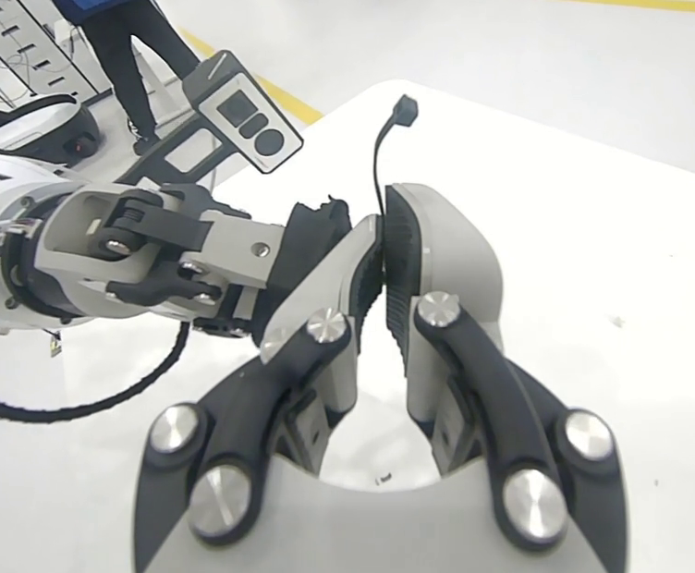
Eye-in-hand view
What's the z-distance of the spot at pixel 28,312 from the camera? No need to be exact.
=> approximately 21 cm
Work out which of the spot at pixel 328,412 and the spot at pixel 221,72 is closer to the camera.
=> the spot at pixel 328,412
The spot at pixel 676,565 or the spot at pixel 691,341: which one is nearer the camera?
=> the spot at pixel 676,565
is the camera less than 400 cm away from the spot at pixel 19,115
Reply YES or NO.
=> YES
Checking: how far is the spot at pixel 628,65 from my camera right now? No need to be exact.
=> approximately 146 cm
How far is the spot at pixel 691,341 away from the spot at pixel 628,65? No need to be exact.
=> approximately 176 cm
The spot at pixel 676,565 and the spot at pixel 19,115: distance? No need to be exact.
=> approximately 350 cm
